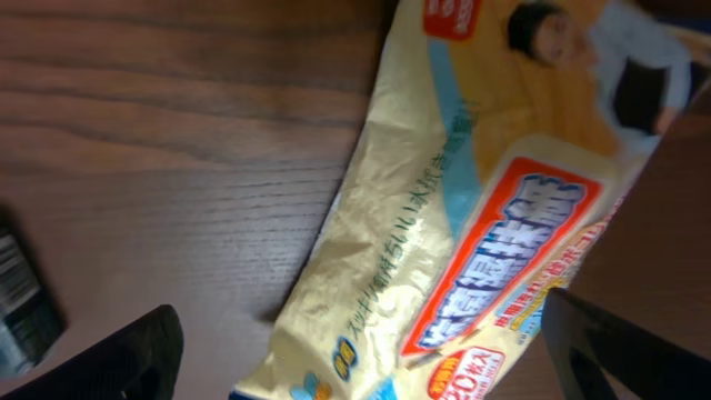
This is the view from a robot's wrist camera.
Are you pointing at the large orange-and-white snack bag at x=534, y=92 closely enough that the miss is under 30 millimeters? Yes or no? No.
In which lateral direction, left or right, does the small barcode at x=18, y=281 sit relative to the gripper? Left.
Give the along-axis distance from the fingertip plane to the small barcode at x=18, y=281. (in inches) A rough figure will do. 2 inches.
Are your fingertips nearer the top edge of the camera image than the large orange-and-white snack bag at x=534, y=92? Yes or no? No.
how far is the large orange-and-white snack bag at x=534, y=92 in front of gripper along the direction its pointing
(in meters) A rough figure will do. 0.03 meters.
